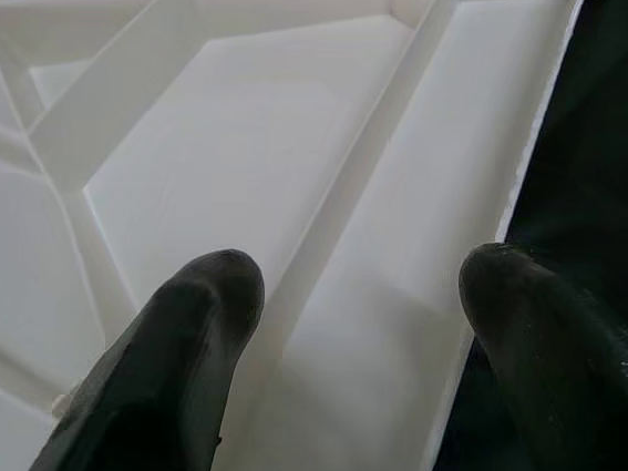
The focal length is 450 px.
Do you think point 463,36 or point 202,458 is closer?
point 202,458

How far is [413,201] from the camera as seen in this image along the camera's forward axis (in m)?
0.139

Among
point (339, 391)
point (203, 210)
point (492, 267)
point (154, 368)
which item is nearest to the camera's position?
point (154, 368)

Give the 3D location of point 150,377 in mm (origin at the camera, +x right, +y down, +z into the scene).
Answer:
(-22, 19, 59)

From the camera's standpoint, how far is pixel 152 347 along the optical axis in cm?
6.3

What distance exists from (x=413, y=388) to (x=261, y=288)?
0.149 feet

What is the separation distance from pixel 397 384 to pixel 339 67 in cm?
12.8

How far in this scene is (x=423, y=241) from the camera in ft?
0.426

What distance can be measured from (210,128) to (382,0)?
89 mm

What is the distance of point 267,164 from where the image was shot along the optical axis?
161mm

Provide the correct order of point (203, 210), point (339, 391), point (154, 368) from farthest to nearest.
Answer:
point (203, 210)
point (339, 391)
point (154, 368)

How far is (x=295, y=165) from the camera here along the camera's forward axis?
16.0cm

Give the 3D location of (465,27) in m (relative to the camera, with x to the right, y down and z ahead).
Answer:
(0.062, -0.084, 0.180)

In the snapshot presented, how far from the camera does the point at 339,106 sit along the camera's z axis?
0.172m

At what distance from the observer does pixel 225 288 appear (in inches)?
3.24

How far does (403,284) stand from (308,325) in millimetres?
30

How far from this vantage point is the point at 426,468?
0.326 ft

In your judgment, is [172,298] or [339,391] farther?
[339,391]

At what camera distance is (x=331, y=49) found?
0.189 metres

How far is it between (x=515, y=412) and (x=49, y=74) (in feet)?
0.739

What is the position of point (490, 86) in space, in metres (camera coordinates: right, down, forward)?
(0.062, -0.053, 0.157)

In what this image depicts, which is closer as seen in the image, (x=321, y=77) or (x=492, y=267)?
(x=492, y=267)

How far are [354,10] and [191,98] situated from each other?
0.079m
